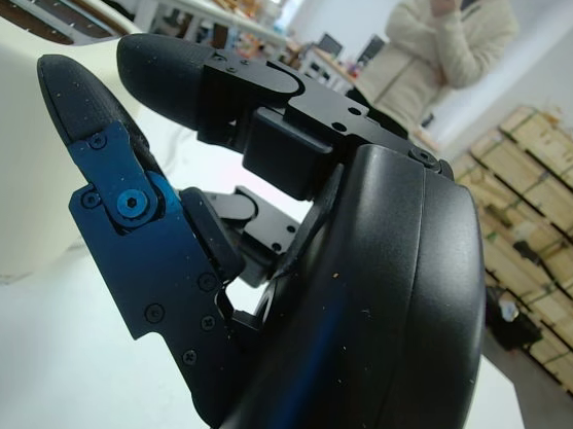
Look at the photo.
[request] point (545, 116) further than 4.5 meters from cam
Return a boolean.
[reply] False
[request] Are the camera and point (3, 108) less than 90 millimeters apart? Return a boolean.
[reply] False
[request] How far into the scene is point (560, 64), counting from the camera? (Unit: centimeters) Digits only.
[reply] 198.4
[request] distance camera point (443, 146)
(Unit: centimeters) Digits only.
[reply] 241.5
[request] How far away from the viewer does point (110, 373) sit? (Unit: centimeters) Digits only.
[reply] 19.5
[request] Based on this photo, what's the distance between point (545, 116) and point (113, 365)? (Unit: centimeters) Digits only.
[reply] 249.2
